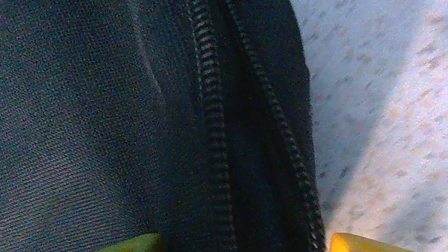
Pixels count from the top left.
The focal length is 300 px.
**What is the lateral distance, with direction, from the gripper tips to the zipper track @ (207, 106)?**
1.2 centimeters to the left

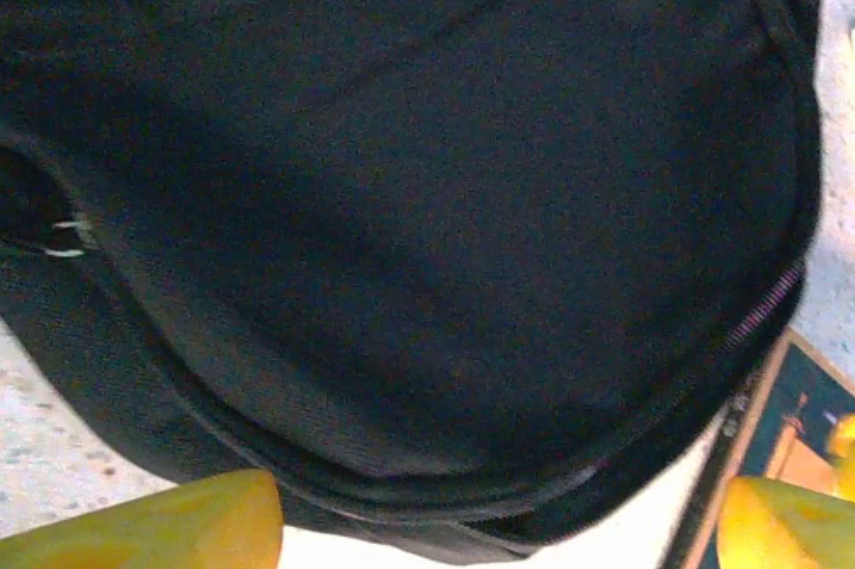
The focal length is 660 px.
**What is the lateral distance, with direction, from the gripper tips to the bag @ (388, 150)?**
3.6 centimeters to the left

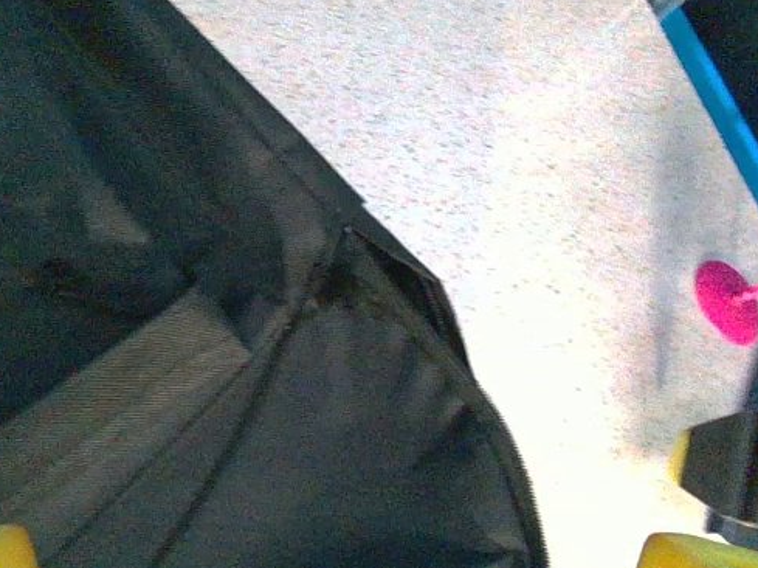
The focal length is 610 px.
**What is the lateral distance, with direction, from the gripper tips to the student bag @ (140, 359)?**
6.5 centimeters to the left

